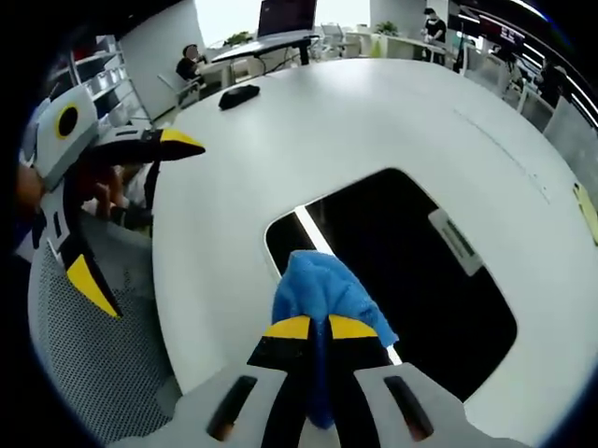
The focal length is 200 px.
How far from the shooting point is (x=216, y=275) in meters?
0.160

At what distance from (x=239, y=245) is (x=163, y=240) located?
11.4 cm

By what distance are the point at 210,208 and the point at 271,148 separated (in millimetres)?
110

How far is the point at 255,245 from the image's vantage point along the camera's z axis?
6.77 inches

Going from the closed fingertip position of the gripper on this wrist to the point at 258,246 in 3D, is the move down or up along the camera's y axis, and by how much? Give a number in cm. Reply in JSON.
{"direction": "up", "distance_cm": 3.9}

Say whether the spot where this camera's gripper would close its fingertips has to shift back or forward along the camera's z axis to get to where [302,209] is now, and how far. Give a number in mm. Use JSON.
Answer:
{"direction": "forward", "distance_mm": 54}

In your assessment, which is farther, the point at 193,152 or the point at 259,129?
the point at 259,129

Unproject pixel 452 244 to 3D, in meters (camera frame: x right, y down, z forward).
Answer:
(0.128, 0.015, 0.146)

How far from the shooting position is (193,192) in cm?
22.0

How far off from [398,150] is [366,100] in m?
0.164

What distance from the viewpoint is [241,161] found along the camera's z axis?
9.28 inches

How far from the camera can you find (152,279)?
0.534 feet

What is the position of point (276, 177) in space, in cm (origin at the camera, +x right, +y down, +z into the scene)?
(-4.0, -5.6, 21.2)

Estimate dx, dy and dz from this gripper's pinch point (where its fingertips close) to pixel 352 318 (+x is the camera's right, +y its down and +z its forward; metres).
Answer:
(0.012, -0.003, -0.024)

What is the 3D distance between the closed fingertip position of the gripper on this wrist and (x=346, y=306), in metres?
0.021

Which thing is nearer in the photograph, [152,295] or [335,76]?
[152,295]

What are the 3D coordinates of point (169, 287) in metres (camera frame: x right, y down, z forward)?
(-0.146, 0.062, 0.156)

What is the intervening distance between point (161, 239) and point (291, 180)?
175 mm

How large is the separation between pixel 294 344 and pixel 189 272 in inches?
5.67

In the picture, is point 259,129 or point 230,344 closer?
point 230,344

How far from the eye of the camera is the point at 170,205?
0.215 metres

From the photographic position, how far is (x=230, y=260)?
16.6cm

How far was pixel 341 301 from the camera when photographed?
114 mm

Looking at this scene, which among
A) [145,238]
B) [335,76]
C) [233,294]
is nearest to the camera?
[233,294]

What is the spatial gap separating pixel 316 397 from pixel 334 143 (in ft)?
0.845

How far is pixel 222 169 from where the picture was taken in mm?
234

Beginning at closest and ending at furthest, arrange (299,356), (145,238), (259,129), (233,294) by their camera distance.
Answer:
(299,356) < (233,294) < (145,238) < (259,129)
